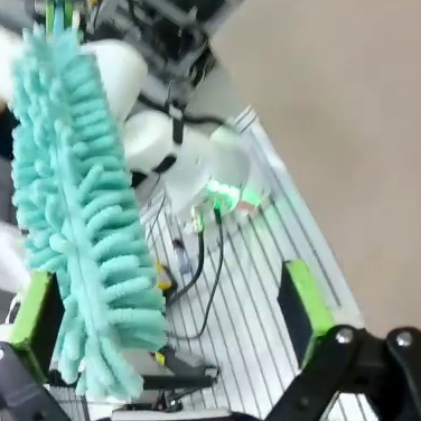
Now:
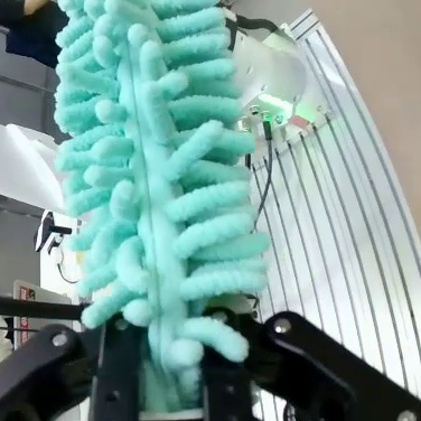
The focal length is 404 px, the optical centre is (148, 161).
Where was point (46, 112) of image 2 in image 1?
[11, 207]
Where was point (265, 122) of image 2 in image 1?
[215, 209]
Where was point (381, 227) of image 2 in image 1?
[326, 291]
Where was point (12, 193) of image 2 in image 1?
out of view
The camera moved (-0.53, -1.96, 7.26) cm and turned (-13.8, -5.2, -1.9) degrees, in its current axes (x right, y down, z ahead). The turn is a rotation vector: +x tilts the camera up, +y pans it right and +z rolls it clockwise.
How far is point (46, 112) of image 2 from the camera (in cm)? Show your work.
Match in image 1: (11, 207)
Lens distortion: too large to triangulate
Estimated depth ≈ 323.9 cm
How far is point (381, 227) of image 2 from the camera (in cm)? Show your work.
Match in image 1: (326, 291)
Lens distortion: too large to triangulate
Estimated depth ≈ 52.1 cm
